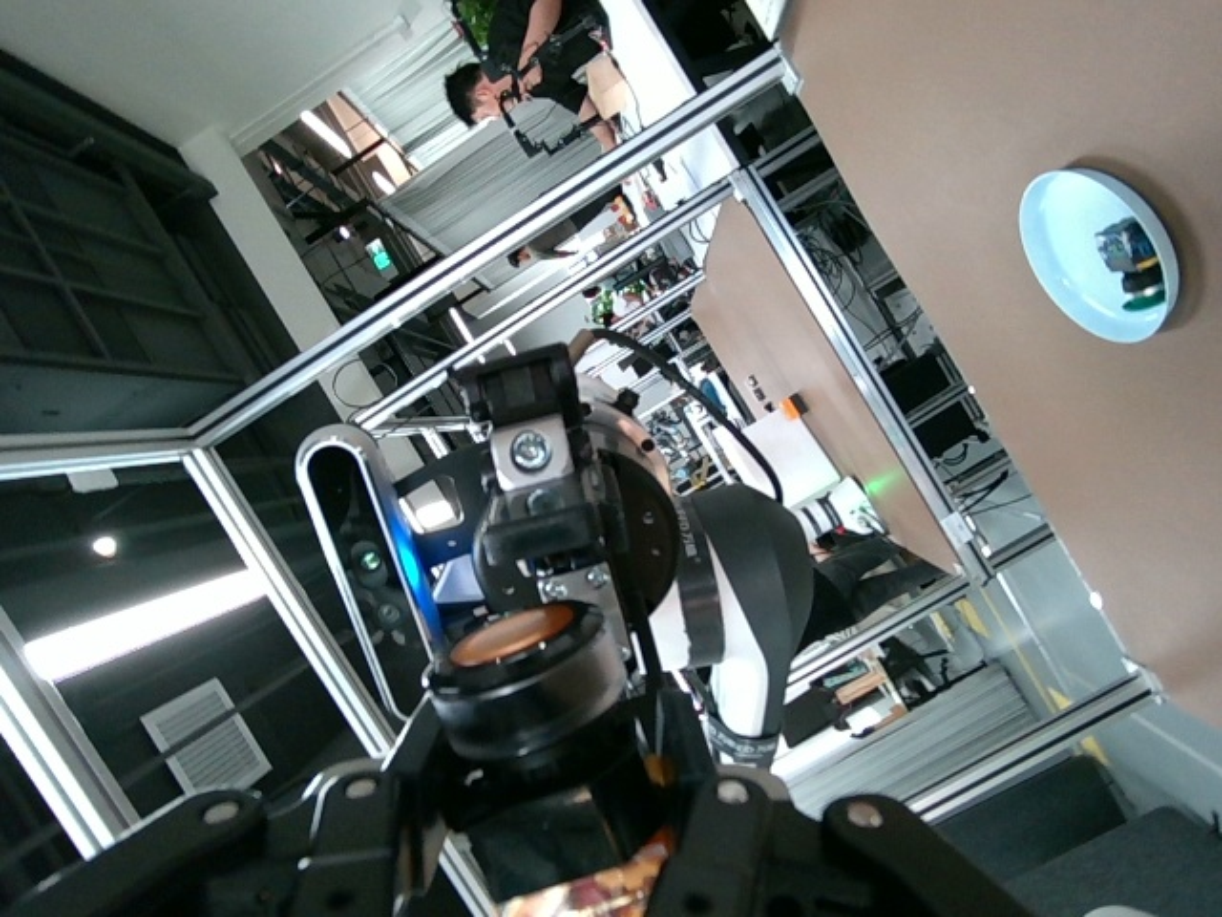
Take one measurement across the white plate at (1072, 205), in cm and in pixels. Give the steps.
Actual size ≈ 17.9 cm
Opposite edges: (1043, 176), (1158, 329)
Size in the image = sqrt((1158 - 1043)^2 + (329 - 176)^2) = 191 px
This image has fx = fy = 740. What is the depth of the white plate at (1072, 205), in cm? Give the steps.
Distance from the camera = focal length * actual size / size in the image = 740 * 17.9 / 191 = 69.4 cm
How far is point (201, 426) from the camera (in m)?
1.255
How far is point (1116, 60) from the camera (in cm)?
57.5
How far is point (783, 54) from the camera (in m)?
1.128
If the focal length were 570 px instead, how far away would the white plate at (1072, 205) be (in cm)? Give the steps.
Distance from the camera = focal length * actual size / size in the image = 570 * 17.9 / 191 = 53.4 cm
